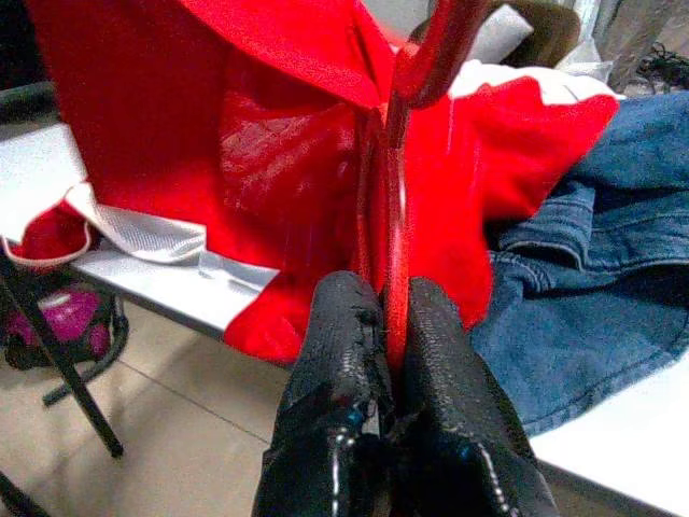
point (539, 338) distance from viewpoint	258 mm
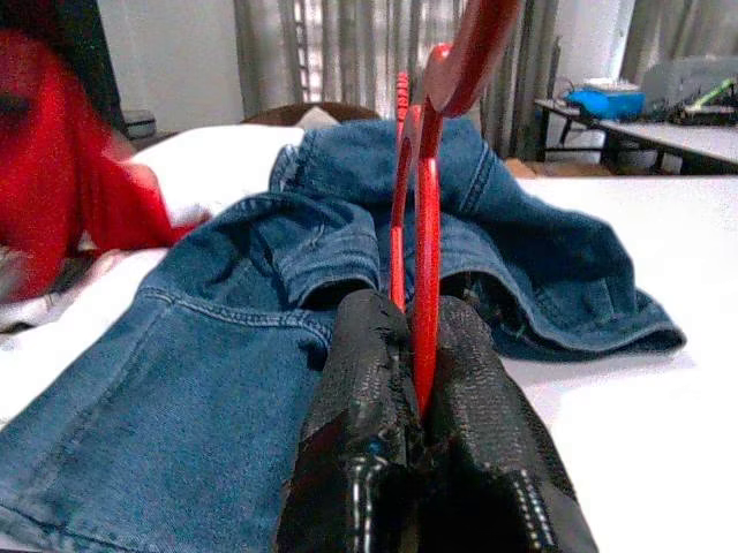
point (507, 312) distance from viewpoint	285 mm
